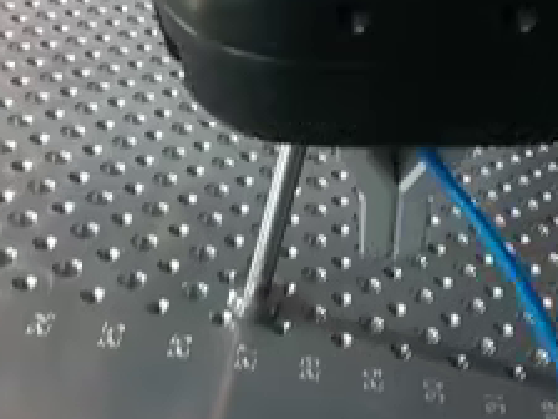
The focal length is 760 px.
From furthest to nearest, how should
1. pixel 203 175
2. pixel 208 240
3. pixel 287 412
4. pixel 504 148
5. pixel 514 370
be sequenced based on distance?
pixel 504 148, pixel 203 175, pixel 208 240, pixel 514 370, pixel 287 412

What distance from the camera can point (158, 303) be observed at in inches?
9.51

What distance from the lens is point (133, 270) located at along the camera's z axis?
0.826ft

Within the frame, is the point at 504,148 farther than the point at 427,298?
Yes

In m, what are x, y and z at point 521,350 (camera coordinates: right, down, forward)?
(0.084, 0.049, 0.258)

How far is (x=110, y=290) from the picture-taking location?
242 mm

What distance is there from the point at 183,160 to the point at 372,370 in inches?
4.82

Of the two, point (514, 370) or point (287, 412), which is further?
point (514, 370)

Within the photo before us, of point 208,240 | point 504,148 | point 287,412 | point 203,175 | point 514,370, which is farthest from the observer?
point 504,148

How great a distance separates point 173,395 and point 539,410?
115mm

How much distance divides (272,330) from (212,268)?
0.110 feet

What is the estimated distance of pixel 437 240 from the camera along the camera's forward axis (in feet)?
0.988

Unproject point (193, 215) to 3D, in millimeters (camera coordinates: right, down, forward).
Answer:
(-31, 2, 281)

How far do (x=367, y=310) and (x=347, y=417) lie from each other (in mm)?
49

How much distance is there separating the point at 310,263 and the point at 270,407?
69 millimetres

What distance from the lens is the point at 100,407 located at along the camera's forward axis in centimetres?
20.5

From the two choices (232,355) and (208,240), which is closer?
(232,355)

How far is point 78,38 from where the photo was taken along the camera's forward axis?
1.242 feet

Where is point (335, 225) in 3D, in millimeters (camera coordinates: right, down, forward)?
(22, 6, 296)

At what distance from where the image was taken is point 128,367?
0.716 ft

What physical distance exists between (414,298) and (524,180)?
123mm

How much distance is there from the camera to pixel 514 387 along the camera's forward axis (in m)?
0.242

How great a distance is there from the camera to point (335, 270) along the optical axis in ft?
0.893
